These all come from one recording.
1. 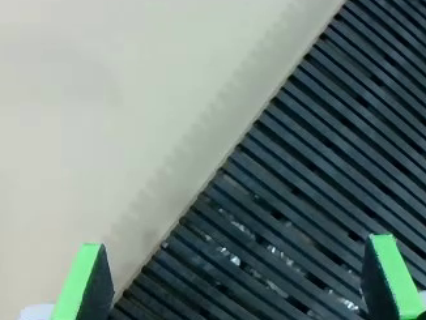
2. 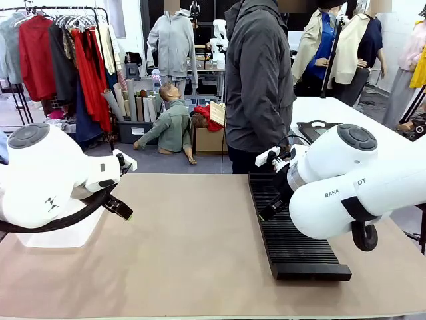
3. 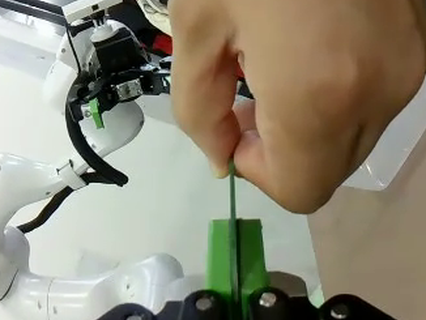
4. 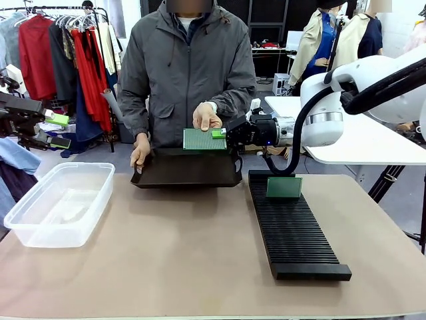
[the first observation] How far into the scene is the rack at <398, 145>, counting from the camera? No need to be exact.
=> ~10 in.
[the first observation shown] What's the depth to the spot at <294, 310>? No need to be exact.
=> ~10 in.
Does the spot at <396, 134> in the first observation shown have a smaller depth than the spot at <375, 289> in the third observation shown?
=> Yep.
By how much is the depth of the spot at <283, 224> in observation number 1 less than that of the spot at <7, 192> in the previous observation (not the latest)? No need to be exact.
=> 21 in.
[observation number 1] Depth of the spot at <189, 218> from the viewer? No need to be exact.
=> ~9 in.
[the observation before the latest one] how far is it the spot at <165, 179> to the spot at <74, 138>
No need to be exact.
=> ~54 in.
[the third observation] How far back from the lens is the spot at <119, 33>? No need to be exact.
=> ~23 in.
